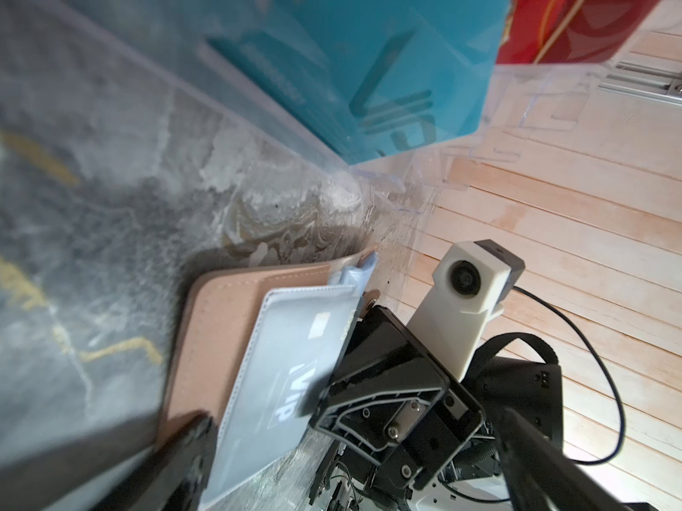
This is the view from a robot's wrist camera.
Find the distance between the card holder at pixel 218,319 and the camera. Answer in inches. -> 3.3 inches.
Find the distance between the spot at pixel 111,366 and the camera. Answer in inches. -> 2.5 inches.
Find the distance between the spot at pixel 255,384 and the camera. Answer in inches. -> 4.3 inches.
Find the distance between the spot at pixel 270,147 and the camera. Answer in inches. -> 3.3 inches.
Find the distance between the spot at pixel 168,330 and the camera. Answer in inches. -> 2.9 inches.
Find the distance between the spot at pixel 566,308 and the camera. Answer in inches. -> 25.0 inches.
